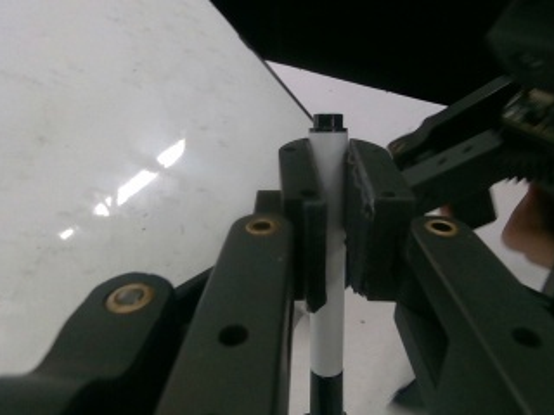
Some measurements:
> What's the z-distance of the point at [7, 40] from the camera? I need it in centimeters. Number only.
20.3
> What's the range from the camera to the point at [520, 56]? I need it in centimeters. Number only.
12.9
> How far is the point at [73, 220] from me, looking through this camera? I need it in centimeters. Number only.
19.0
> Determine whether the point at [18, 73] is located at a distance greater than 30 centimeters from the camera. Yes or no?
no
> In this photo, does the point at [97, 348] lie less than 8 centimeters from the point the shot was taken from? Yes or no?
yes
